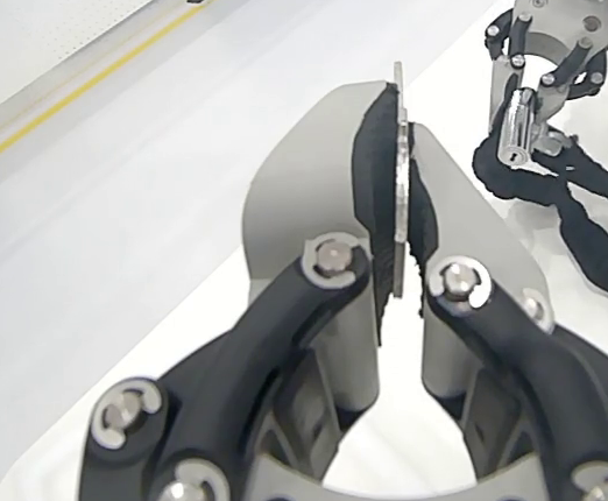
<question>For this image, determine the depth of the spot at pixel <9, 474>. No need to be exact.</question>
<answer>20 inches</answer>
<question>What depth would a depth sensor at the camera report for the spot at pixel <97, 49>? No need to be exact.</question>
<answer>110 inches</answer>
<question>Let me know the depth of the spot at pixel <411, 366>. No need to be exact.</question>
<answer>16 inches</answer>
<question>Find the distance between the spot at pixel <90, 463> and the camera. No need to be exact.</question>
<answer>3 inches</answer>
<question>Quick one: depth of the spot at pixel <486, 77>? No need to be exact.</question>
<answer>22 inches</answer>
